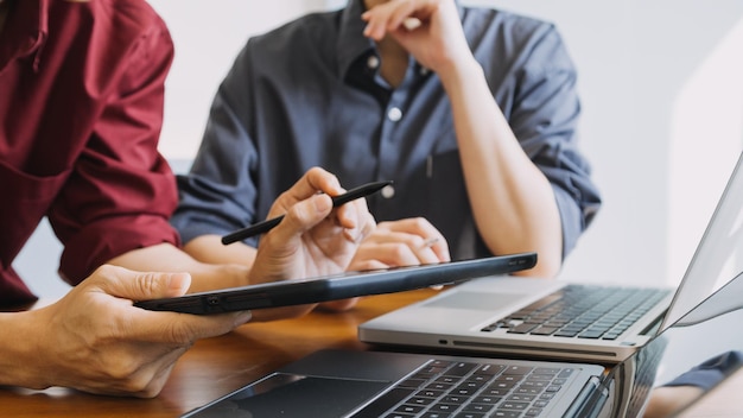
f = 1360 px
- Compare the real-world size of the digital tablet and the black stylus pen. Which is larger?
- the digital tablet
- Which is the more faraway one, the black stylus pen or the digital tablet?
- the black stylus pen
